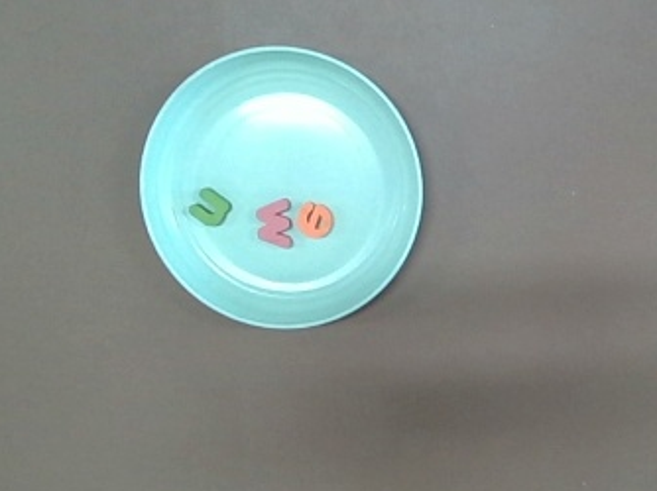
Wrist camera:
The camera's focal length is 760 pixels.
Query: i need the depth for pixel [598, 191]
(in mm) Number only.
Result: 533
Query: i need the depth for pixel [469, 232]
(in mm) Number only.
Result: 553
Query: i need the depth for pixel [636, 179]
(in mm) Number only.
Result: 527
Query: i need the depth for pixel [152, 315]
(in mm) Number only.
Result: 602
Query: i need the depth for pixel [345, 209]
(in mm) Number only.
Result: 559
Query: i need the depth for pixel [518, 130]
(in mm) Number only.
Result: 536
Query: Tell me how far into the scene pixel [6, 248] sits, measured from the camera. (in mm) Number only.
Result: 612
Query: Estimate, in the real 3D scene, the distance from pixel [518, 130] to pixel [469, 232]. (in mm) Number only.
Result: 82
